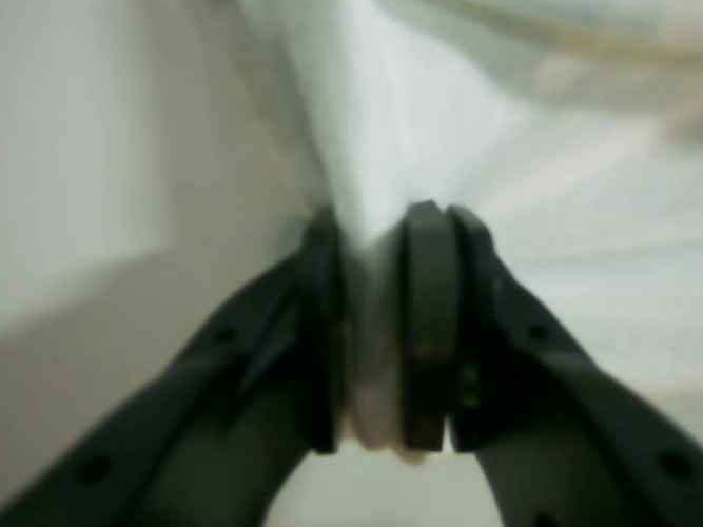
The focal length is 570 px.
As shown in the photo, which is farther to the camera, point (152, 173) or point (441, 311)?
point (152, 173)

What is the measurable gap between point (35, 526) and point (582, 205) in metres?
0.114

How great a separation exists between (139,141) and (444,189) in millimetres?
77

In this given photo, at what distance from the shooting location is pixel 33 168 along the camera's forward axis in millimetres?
153

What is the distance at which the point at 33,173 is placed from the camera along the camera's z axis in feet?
0.503

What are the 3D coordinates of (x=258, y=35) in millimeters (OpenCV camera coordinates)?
(-20, -50, 129)

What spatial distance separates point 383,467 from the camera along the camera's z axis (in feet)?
0.490

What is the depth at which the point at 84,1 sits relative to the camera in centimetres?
14.4

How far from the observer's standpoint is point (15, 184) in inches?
6.09

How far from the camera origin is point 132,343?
0.154 meters

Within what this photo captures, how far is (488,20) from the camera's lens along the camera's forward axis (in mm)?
120

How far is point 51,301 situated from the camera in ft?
0.517

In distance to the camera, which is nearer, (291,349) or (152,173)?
(291,349)

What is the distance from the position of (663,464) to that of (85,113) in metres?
0.146

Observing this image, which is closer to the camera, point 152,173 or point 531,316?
point 531,316

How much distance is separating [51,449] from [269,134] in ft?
0.353

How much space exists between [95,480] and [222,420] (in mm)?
18

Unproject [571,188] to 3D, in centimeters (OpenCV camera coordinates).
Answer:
(4.9, -1.7, 12.4)

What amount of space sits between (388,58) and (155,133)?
0.204 feet

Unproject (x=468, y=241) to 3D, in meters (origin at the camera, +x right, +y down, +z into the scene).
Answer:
(0.020, -0.004, 0.097)

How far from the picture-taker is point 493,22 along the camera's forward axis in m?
0.120
